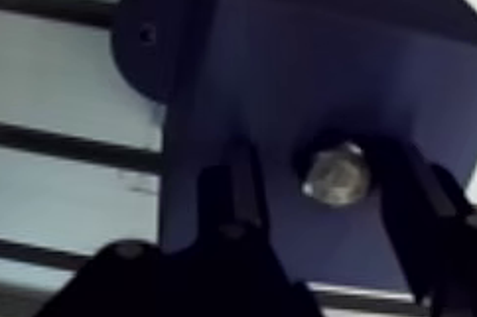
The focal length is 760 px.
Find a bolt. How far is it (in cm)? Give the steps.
Location: (336, 186)
Edge pixels: (306, 174), (369, 174)
Size in pixels = 369 - 306 = 63 px
Real size: about 1.5 cm
Depth = focal length * real size / size in pixels = 760 * 1.5 / 63 = 18.1 cm
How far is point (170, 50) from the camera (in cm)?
22.9
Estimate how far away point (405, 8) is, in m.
0.178
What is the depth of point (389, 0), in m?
0.183
